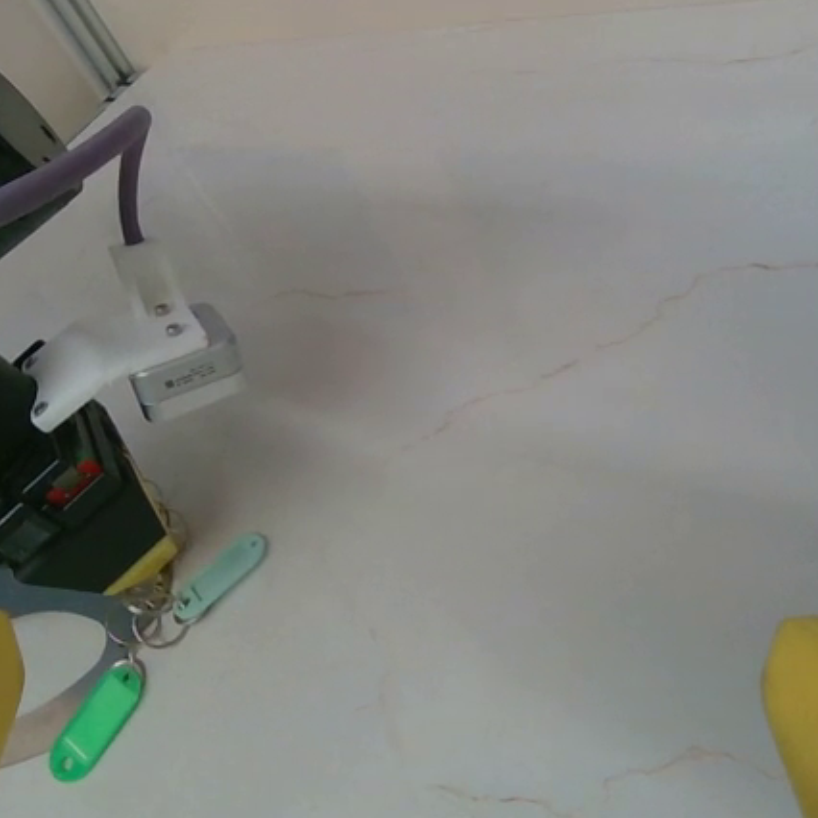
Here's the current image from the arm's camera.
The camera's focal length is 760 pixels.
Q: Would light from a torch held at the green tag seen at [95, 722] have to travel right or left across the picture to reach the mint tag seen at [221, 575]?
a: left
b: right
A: b
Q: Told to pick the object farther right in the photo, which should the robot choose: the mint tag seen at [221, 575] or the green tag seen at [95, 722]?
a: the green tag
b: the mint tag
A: b
